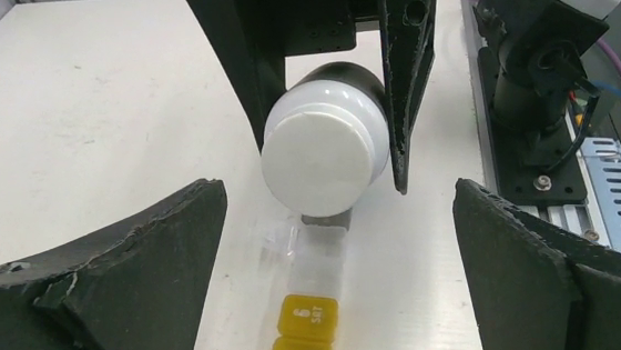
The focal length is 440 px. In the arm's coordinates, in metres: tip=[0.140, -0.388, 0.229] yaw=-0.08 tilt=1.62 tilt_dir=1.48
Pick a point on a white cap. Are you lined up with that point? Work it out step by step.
White cap: pixel (325, 150)
Going straight down, the gripper lands at: (336, 190)
Error right in the image ≈ -0.003 m
Error up in the image ≈ 0.008 m
Image right, in the arm's axes = (cos(yaw), sin(yaw)) = (cos(-0.08), sin(-0.08)) = (0.997, -0.080)
Image up, in the arm's axes = (-sin(yaw), cos(yaw)) = (0.080, 0.997)
Move = error right × image right + error up × image up = -0.003 × (0.997, -0.080) + 0.008 × (0.080, 0.997) = (-0.002, 0.008) m
New position = tip + move = (0.140, -0.388) + (-0.002, 0.008) = (0.138, -0.380) m
Length of the move = √((-0.002)² + 0.008²) = 0.008 m
Lined up (within 0.02 m)? 0.008 < 0.02, so yes
